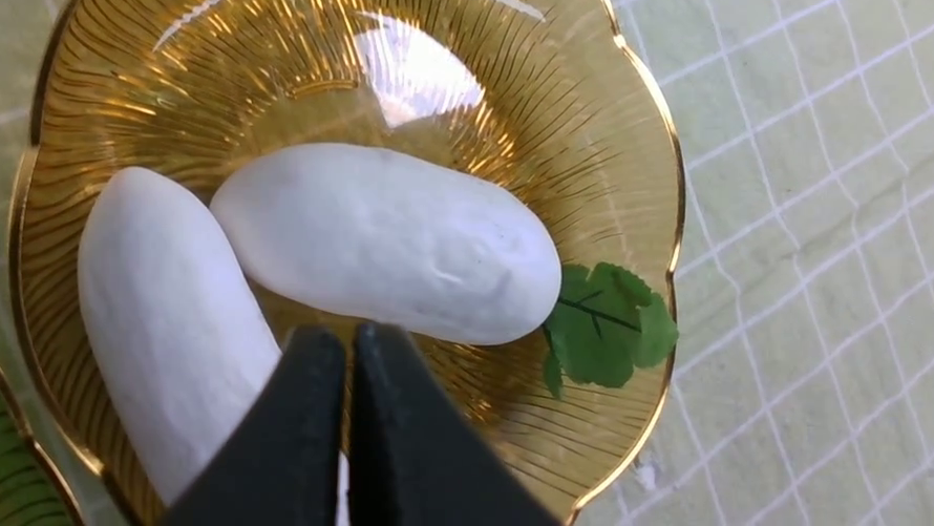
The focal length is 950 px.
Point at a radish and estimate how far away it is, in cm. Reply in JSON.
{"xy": [372, 233], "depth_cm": 28.5}
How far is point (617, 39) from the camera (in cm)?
36.7
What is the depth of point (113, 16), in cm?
27.7
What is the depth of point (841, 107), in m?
0.483
